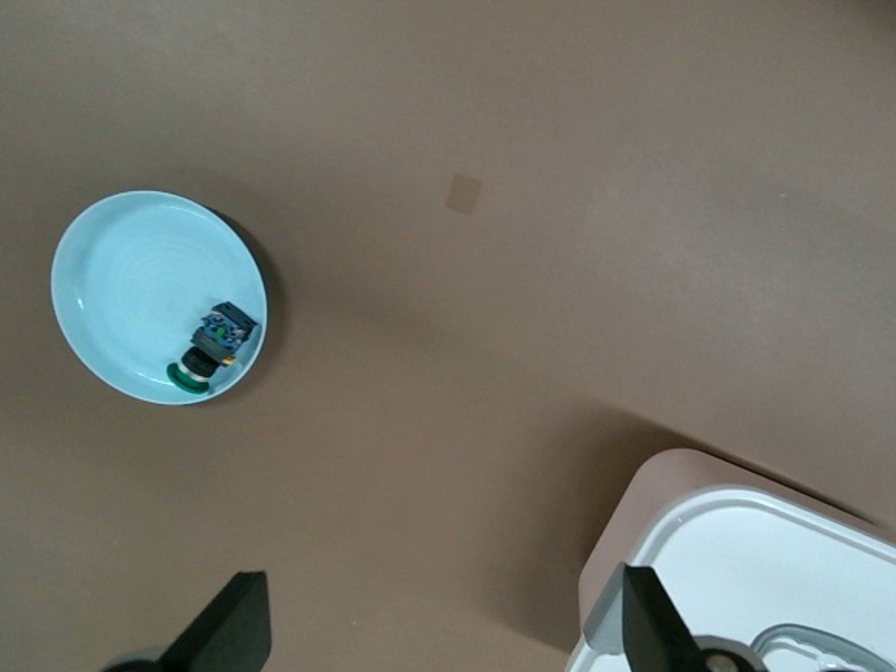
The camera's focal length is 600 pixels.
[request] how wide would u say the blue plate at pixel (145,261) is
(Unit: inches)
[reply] Looks like 7.3 in.
